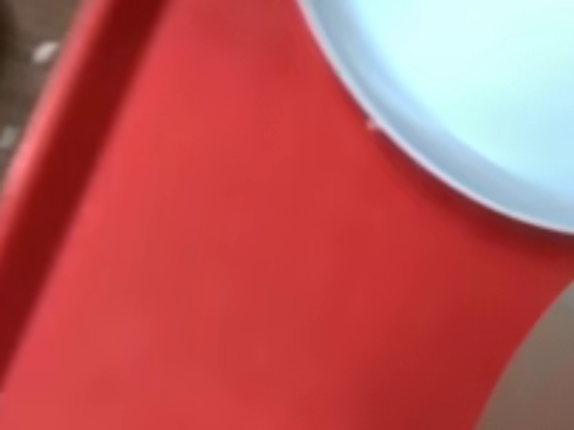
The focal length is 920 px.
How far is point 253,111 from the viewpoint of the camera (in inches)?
9.58

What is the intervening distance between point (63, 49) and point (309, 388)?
10.3 centimetres

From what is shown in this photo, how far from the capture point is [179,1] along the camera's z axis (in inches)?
9.48

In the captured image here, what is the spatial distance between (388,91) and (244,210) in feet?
0.158

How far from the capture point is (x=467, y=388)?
0.824ft

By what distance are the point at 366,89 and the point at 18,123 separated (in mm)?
83

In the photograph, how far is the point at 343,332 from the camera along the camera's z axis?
0.246 meters

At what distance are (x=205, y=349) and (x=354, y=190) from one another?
0.057 meters

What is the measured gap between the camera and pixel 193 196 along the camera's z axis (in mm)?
241

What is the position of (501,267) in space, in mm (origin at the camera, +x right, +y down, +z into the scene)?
(61, 15, 253)

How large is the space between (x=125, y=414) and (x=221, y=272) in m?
0.043

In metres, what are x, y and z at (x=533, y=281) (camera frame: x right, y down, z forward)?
(0.070, 0.019, 0.255)

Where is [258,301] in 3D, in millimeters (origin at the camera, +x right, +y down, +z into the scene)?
(-6, 23, 243)

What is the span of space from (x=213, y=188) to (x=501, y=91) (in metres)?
0.082

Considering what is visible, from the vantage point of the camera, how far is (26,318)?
9.18 inches

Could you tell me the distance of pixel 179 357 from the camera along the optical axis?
0.240m

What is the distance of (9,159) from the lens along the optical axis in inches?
9.28

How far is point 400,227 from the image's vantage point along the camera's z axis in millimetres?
249
